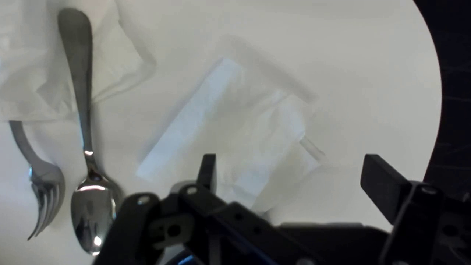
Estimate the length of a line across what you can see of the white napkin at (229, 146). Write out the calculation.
Physical size ≈ 11.6 cm
Opposite edges: (181, 111), (292, 193)
Size in pixels = √((292 - 181)² + (193 - 111)²) = 138 px
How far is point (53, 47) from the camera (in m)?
0.156
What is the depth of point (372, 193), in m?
0.147
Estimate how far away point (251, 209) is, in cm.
23.1
